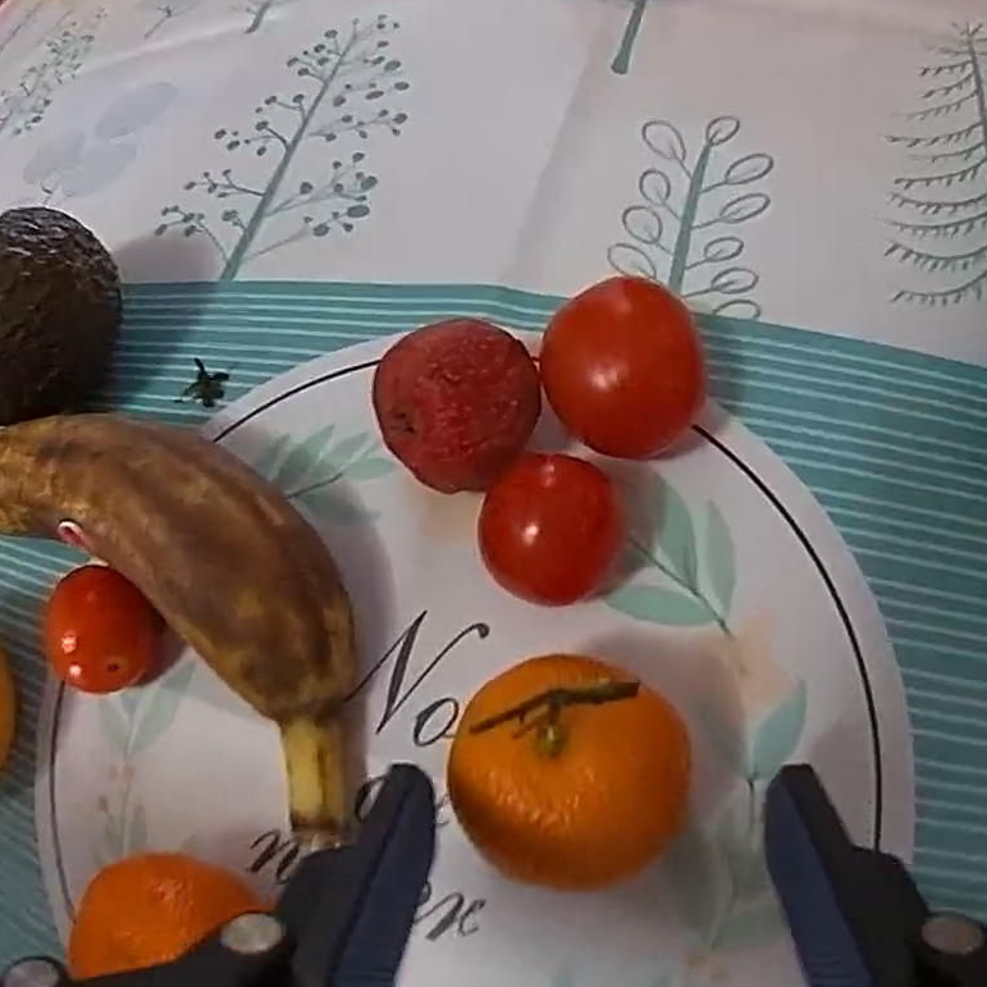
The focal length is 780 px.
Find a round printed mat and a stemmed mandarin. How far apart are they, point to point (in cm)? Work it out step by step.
Round printed mat: pixel (725, 977), depth ≈ 13.0 cm
Stemmed mandarin: pixel (569, 770), depth ≈ 11.5 cm
Gap in the image plane ≈ 5.3 cm
Depth gap = 13.0 - 11.5 = 1.5 cm
Total distance = √(gap in the image plane² + depth gap²) = √(5.3² + 1.5²) = 5.5 cm
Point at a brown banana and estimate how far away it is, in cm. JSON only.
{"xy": [187, 554], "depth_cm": 13.5}
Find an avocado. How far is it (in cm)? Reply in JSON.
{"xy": [21, 311], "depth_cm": 14.6}
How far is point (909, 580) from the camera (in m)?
0.15
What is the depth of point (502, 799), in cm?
11.6
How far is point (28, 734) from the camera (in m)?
0.16
